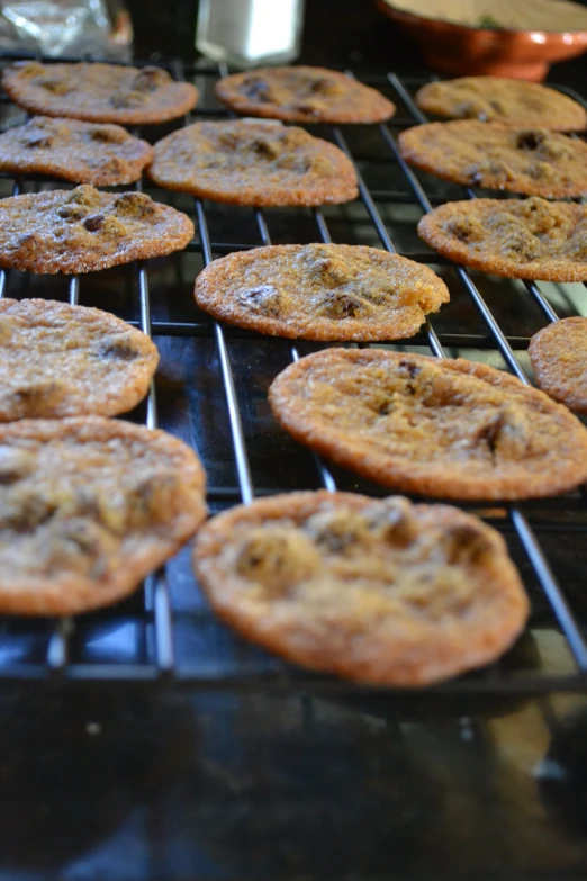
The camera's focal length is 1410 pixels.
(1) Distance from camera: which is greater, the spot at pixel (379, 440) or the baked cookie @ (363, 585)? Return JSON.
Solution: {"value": "spot at pixel (379, 440)"}
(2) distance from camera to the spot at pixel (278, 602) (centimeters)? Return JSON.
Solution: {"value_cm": 30}
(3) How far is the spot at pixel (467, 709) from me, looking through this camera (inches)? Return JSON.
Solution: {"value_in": 13}
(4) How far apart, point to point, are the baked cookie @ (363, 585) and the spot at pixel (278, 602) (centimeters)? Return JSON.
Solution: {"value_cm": 2}
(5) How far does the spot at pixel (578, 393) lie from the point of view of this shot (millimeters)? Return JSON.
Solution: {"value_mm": 391}
